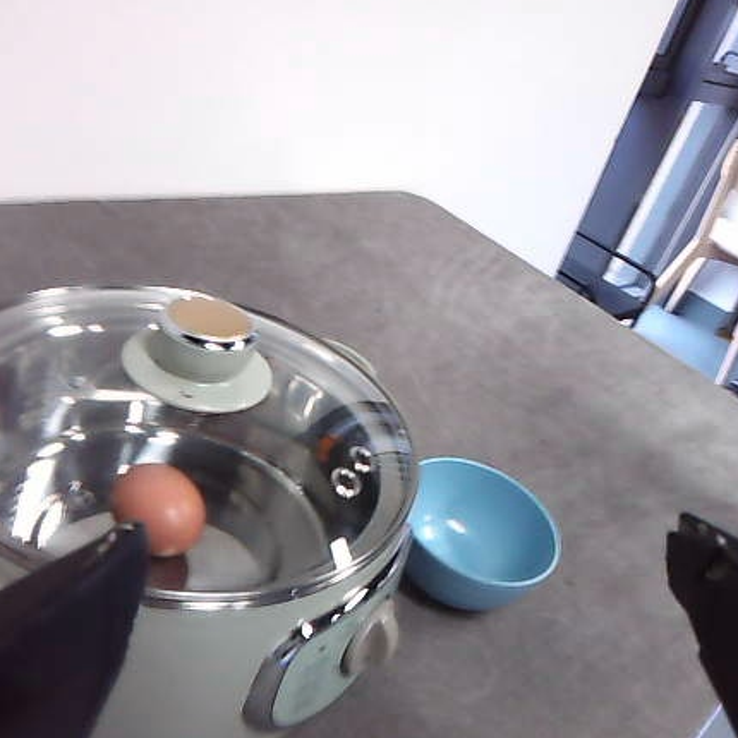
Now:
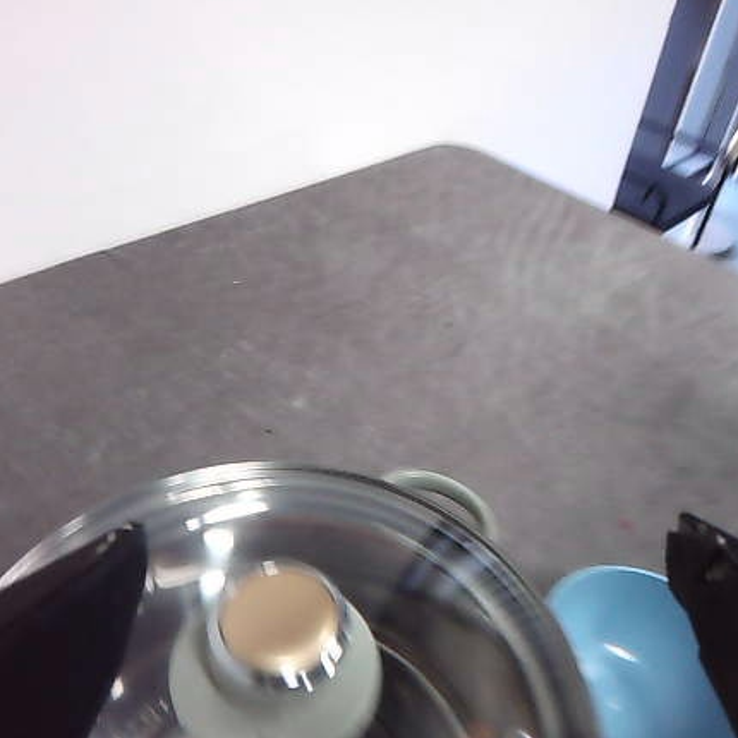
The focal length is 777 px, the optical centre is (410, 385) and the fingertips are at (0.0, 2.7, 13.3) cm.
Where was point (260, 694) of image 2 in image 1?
[187, 356]
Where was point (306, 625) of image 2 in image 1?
[227, 326]
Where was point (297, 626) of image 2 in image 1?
[221, 325]
